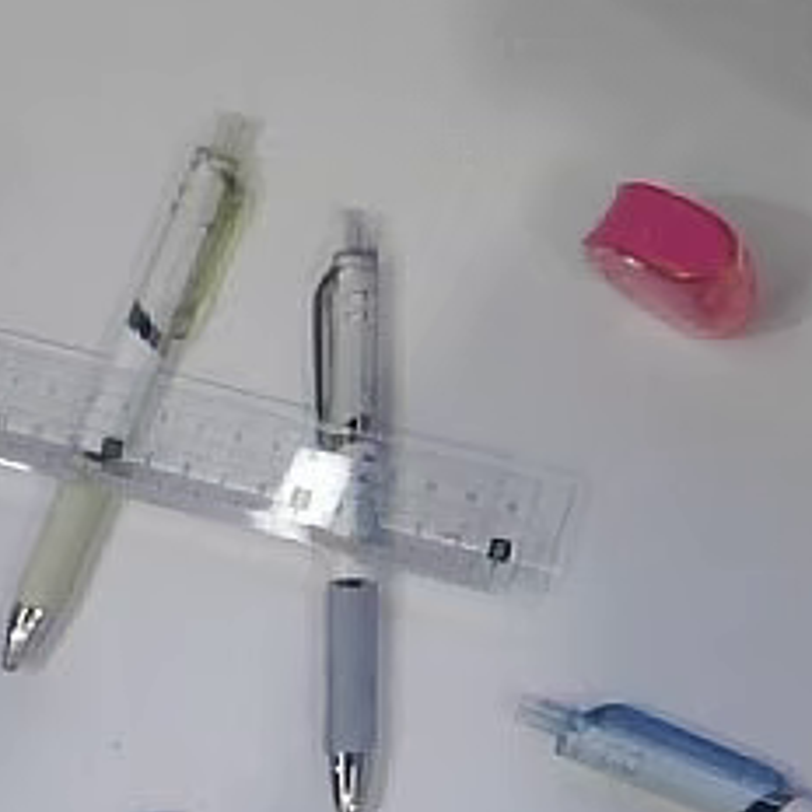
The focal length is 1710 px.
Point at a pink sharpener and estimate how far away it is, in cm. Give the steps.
Pixel: (666, 250)
Opposite edges: (605, 210), (754, 309)
Size in the image = sqrt((754 - 605)**2 + (309 - 210)**2) = 179 px
Real size ~ 4.1 cm
Depth = focal length * real size / size in the image = 1710 * 4.1 / 179 = 39.2 cm
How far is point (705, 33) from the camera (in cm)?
42.7
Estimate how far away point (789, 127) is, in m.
0.42
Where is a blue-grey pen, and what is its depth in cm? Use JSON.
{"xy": [635, 747], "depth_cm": 37.8}
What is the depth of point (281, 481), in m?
0.41
